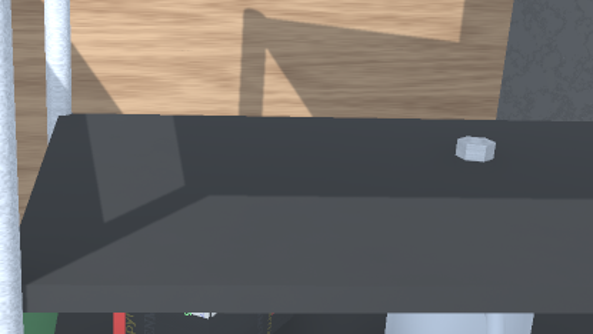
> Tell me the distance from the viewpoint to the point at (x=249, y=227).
0.413 m
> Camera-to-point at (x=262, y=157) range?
0.531 m
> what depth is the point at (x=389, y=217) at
0.440 m
